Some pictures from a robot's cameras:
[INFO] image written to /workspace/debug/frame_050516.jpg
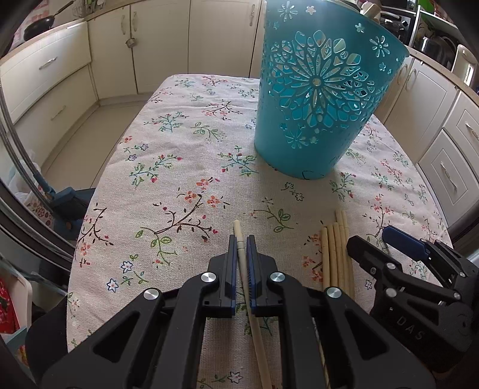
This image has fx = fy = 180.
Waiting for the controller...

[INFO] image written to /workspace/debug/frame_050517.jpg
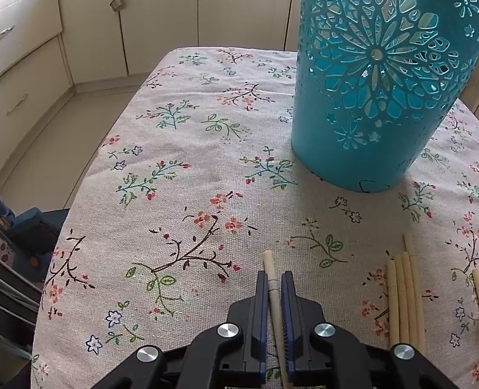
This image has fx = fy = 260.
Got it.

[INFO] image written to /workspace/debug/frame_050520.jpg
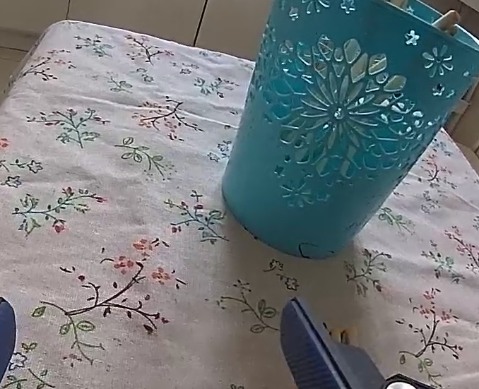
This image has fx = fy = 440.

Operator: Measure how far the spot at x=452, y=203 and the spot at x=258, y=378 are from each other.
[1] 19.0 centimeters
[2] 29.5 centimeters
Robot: [2] 29.5 centimeters
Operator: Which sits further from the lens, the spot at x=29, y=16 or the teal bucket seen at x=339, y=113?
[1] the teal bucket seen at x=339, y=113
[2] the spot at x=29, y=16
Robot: [2] the spot at x=29, y=16
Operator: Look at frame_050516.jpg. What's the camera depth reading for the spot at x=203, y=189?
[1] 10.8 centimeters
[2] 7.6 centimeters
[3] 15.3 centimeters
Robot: [3] 15.3 centimeters
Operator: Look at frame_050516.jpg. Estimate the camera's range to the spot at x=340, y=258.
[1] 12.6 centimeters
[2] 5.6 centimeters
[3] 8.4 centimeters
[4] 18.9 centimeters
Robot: [1] 12.6 centimeters
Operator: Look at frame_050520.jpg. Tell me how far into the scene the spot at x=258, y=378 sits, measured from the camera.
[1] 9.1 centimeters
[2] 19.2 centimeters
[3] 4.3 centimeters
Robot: [2] 19.2 centimeters
